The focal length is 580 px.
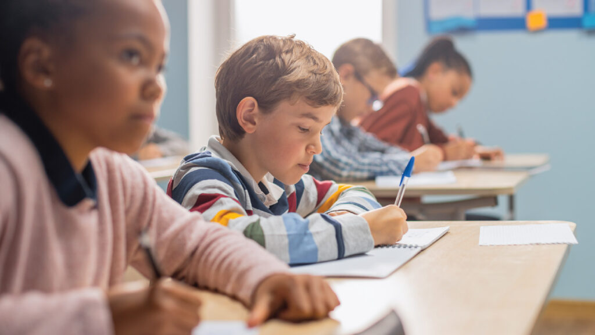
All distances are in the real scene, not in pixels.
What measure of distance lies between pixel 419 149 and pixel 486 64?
1393mm

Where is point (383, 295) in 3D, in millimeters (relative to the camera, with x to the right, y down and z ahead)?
(97, 143, 645)

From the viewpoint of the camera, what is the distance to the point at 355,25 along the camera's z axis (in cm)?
397

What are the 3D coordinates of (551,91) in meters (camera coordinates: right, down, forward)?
(1.55, -0.47, 3.53)

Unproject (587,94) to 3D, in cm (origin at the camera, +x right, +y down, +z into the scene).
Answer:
(175, -44, 348)

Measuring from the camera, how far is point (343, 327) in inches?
20.9

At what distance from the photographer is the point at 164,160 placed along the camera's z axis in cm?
314

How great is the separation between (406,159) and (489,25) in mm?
1796

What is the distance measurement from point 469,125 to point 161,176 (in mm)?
2181

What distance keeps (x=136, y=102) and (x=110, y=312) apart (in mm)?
195

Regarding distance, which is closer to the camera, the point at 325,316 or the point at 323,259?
the point at 325,316

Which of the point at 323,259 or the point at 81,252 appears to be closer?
the point at 81,252

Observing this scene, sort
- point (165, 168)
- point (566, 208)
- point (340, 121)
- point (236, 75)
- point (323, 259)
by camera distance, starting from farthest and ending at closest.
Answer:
point (566, 208) > point (165, 168) > point (340, 121) > point (236, 75) > point (323, 259)

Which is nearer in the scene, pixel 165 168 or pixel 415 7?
pixel 165 168

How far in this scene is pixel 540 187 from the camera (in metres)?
3.54

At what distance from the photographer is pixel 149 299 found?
1.43ft

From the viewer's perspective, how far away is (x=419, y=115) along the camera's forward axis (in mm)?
2844

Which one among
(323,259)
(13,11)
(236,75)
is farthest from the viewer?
(236,75)

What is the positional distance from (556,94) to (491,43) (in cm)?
50

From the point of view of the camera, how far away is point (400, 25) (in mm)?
3838

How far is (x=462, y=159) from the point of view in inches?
116

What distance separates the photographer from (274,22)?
13.3 ft

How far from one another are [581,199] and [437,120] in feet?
3.23
